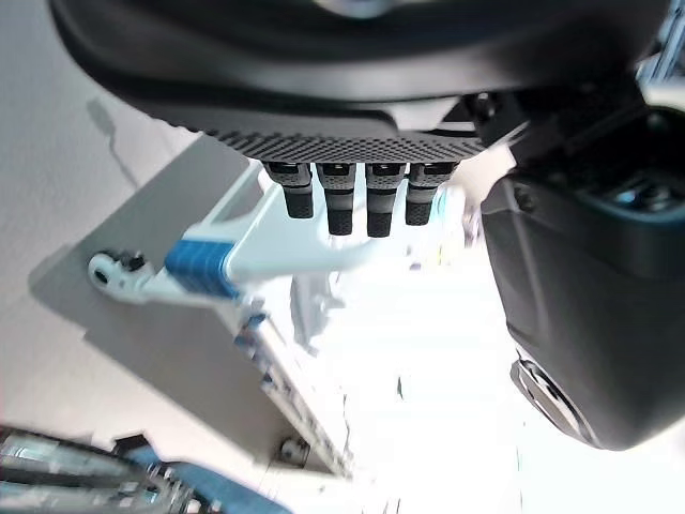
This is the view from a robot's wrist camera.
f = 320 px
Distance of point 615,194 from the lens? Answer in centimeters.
Somewhere near 5.2 cm.

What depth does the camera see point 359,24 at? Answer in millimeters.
Close to 43 mm.

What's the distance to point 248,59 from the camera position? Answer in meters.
It's 0.046 m away.

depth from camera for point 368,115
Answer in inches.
Roughly 2.2 in from the viewpoint.

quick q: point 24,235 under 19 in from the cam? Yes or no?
No

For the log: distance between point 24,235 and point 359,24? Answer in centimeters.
Estimated: 88.7 cm.

